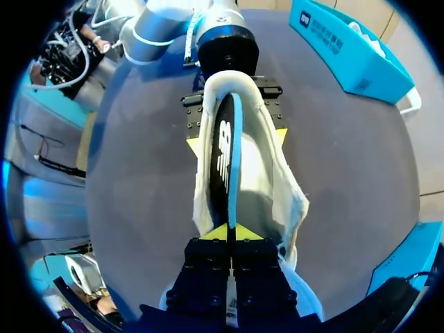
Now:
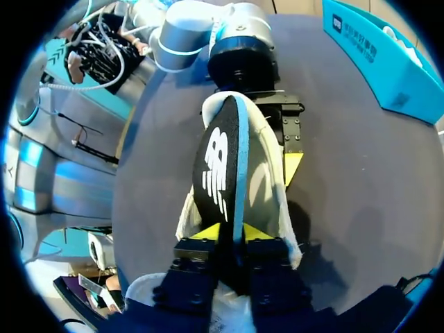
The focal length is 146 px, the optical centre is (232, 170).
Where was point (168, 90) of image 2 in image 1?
[134, 85]
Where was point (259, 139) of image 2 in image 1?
[258, 115]
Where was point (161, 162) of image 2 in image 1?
[135, 159]
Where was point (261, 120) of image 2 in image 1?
[260, 97]
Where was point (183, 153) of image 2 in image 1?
[159, 146]
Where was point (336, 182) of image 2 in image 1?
[315, 156]
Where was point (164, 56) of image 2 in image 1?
[136, 48]
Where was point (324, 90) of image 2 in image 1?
[294, 77]
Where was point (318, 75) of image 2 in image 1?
[287, 64]
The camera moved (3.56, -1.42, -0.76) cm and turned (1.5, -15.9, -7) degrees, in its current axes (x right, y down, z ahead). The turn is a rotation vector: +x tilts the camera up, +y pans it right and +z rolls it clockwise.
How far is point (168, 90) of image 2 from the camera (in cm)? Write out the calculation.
Match in image 1: (134, 85)
Lens distortion: too large to triangulate
Depth ≈ 32.8 cm
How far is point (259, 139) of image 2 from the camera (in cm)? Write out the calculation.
Match in image 1: (258, 115)
Lens distortion: small
With the camera's turn undone = (258, 115) rotated by (-1.5, 15.9, 7) degrees = (310, 121)
Parallax in x = 310 − 259 = 51 px
Pixels from centre = 310 − 232 = 78 px
Depth = (focal length × move right − pixels from centre × move ahead) ÷ parallax = (146 × 3.56 − 78 × (-0.76)) ÷ 51 = (519.76 − (-59.28)) ÷ 51 = 579.04 ÷ 51 = 11.4 cm
